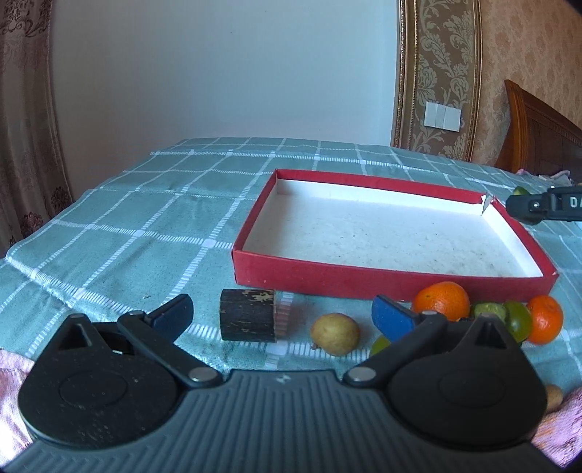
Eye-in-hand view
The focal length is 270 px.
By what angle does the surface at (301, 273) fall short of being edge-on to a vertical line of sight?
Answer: 7 degrees
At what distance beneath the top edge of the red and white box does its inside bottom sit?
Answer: 1.3 inches
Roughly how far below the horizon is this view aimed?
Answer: 33 degrees
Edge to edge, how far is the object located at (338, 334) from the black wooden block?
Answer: 0.8 inches
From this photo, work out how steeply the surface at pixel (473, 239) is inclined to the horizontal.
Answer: 2 degrees
